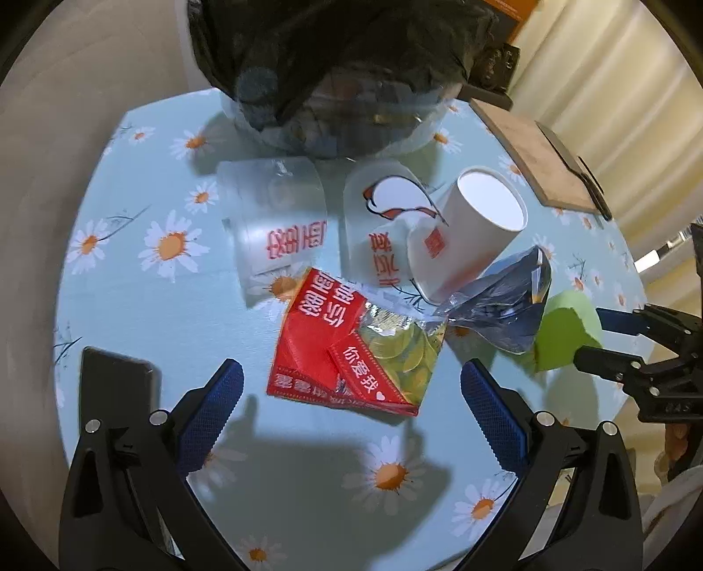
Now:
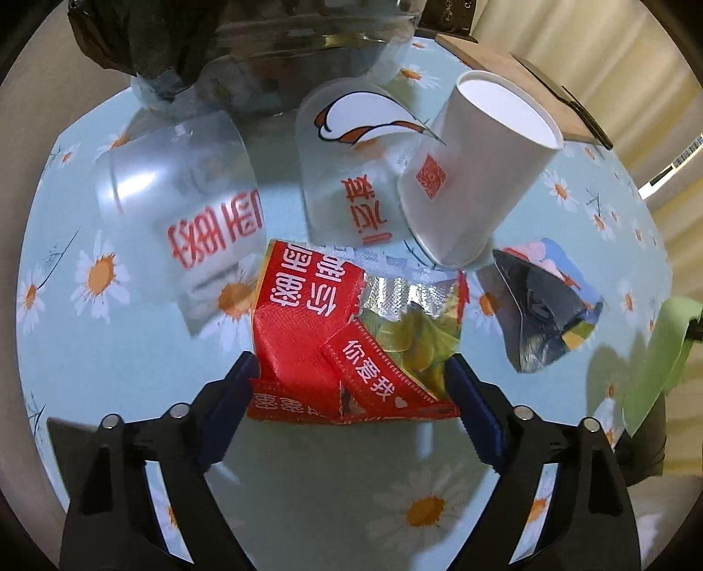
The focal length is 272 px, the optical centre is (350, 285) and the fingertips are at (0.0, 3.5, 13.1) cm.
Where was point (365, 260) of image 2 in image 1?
[368, 292]
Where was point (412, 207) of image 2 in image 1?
[416, 262]
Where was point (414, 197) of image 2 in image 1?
[419, 256]
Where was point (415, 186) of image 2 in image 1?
[423, 248]
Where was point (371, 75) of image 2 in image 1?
[407, 141]
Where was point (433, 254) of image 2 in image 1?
[425, 295]
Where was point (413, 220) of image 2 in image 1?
[415, 272]
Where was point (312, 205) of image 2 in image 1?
[348, 245]
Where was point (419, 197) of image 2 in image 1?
[424, 256]
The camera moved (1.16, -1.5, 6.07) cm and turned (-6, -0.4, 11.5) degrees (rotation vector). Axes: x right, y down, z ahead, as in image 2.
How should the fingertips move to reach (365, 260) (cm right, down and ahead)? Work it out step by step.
Match in image 1: (368, 292)
Lens distortion: small
Without the rotation = (368, 292) rotated by (6, 0.4, -11.5) degrees = (368, 260)
Disparity in x = 368 - 365 = 3 px, too small to triangulate
Depth by eye ≈ 13.6 cm
Right of the camera = (x - centre x) · depth / focal length = (365 - 350) · 13.6 / 272 = 0.8 cm
Down from the camera = (y - centre y) · depth / focal length = (260 - 285) · 13.6 / 272 = -1.2 cm
Offset = (right, down, depth) - fingertips = (0.8, -1.2, 13.6) - (0.0, 3.5, 13.1) = (0.8, -4.7, 0.5) cm
Between the fingers? no
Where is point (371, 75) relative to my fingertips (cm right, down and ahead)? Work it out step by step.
Match in image 1: (407, 141)
Lens distortion: too large to triangulate
Depth by eye ≈ 14.6 cm
Right of the camera ≈ 1.5 cm
Down from the camera ≈ -14.6 cm
Offset = (right, down, depth) - fingertips = (1.5, -14.6, 14.6) - (0.0, 3.5, 13.1) = (1.5, -18.1, 1.5) cm
Between the fingers? no
